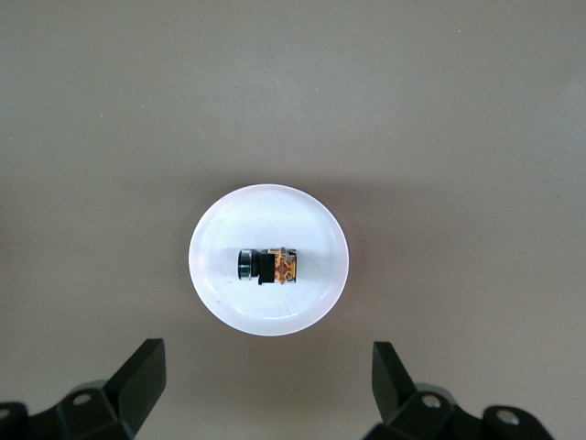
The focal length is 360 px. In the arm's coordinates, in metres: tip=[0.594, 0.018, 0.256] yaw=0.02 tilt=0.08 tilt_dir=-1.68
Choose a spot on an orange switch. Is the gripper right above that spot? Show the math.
Orange switch: pixel (271, 267)
Spot straight below the gripper: (286, 229)
Offset right in the picture ≈ -0.017 m
Offset up in the picture ≈ -0.037 m
Picture right, in the arm's axes = (cos(yaw), sin(yaw)) = (cos(0.02), sin(0.02)) = (1.000, 0.020)
Picture up, in the arm's axes = (-sin(yaw), cos(yaw)) = (-0.020, 1.000)
Move = offset right × picture right + offset up × picture up = -0.017 × (1.000, 0.020) + (-0.037) × (-0.020, 1.000) = (-0.016, -0.037) m
Goal = tip + move = (0.594, 0.018) + (-0.016, -0.037) = (0.578, -0.019) m
Distance to move = √((-0.016)² + (-0.037)²) = 0.040 m
Lined up (within 0.02 m)? 0.040 ≥ 0.02, so no
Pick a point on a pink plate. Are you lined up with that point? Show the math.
Pink plate: pixel (220, 303)
Spot straight below the gripper: (286, 229)
Offset right in the picture ≈ -0.082 m
Offset up in the picture ≈ -0.090 m
Picture right, in the arm's axes = (cos(yaw), sin(yaw)) = (cos(0.02), sin(0.02)) = (1.000, 0.020)
Picture up, in the arm's axes = (-sin(yaw), cos(yaw)) = (-0.020, 1.000)
Move = offset right × picture right + offset up × picture up = -0.082 × (1.000, 0.020) + (-0.090) × (-0.020, 1.000) = (-0.080, -0.092) m
Goal = tip + move = (0.594, 0.018) + (-0.080, -0.092) = (0.514, -0.074) m
Distance to move = √((-0.080)² + (-0.092)²) = 0.122 m
Lined up (within 0.02 m)? 0.122 ≥ 0.02, so no
